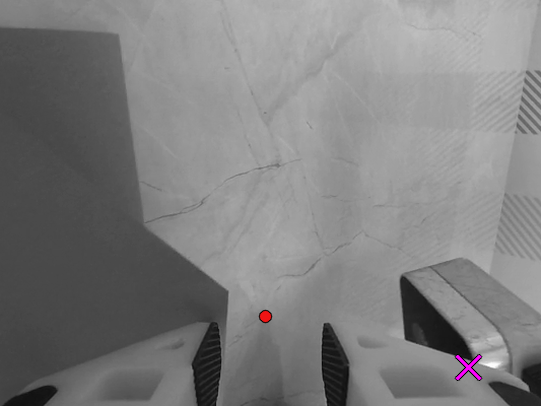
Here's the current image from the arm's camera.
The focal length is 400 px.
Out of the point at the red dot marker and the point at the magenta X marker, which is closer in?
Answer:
The point at the magenta X marker is nearer the lens.
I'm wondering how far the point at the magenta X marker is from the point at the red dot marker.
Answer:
I get 95 mm.
